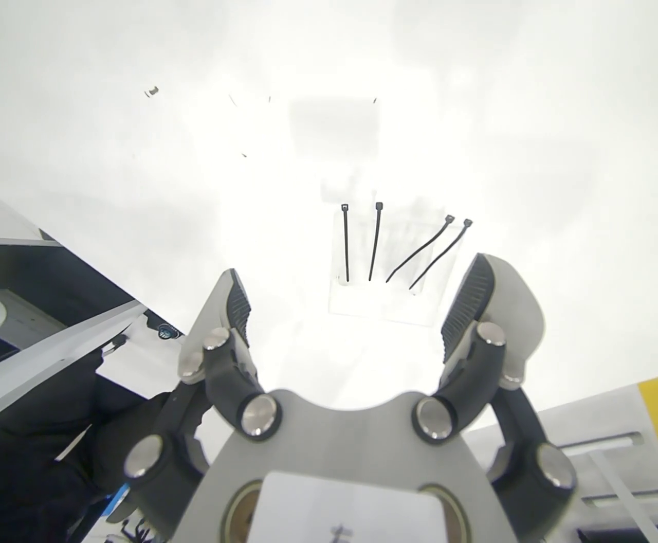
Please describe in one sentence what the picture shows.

A two-fingered robotic gripper is positioned above a bright white surface on which four thin black cable ties lie on a clear, flat item, with a few small dark scraps farther away.

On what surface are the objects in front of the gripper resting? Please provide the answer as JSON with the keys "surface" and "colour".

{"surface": "table", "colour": "white"}

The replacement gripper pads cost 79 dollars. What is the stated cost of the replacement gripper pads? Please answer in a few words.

79 dollars

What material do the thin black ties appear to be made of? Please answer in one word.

Plastic

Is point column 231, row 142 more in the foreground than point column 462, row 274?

yes

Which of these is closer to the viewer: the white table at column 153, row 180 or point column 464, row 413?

point column 464, row 413

